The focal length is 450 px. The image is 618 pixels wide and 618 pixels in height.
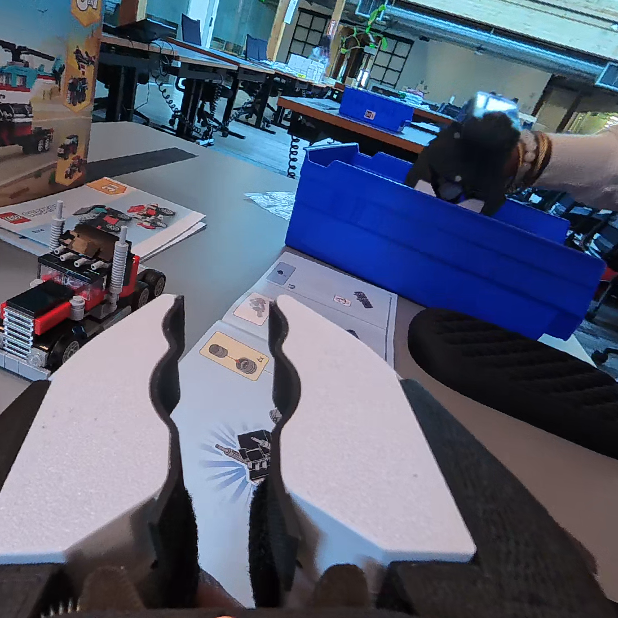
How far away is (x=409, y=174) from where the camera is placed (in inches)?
20.83

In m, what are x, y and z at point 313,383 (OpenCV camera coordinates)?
(0.000, 0.015, 0.094)

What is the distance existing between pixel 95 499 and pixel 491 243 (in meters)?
0.433

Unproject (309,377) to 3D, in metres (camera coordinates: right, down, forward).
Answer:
(-0.001, 0.015, 0.095)

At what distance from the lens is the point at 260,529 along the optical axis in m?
0.182

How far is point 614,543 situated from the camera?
26.9 centimetres

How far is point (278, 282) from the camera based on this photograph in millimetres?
417

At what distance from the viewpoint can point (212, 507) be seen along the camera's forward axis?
185 millimetres

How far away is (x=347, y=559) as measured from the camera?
0.213 ft

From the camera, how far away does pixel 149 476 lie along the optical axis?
6.8 centimetres

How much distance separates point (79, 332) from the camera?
8.64 inches

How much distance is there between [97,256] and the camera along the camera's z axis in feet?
0.756

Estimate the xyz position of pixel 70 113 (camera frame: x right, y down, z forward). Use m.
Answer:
(-0.220, -0.178, 0.393)
